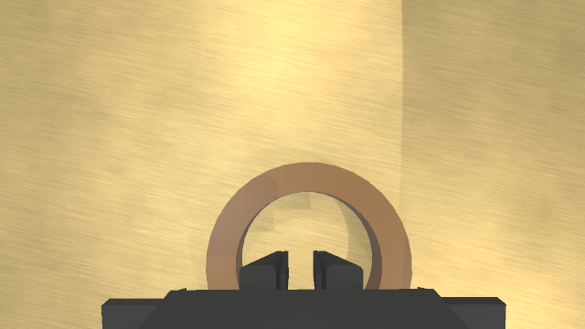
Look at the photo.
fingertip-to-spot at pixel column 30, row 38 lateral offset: left: 0.167 m
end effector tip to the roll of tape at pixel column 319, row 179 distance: 0.046 m
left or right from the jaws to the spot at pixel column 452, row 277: right
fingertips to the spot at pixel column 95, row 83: 0.165 m
